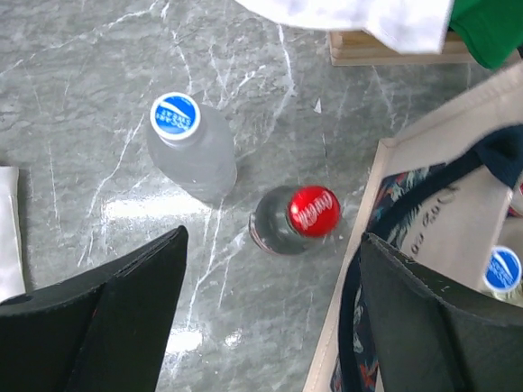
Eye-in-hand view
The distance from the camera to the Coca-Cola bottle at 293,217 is 17.5 centimetres.
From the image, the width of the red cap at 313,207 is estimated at 2.6 centimetres.
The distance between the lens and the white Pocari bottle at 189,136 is 21.3 centimetres.
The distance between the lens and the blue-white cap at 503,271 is 22.3 centimetres.
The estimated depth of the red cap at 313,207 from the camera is 17.6 centimetres.
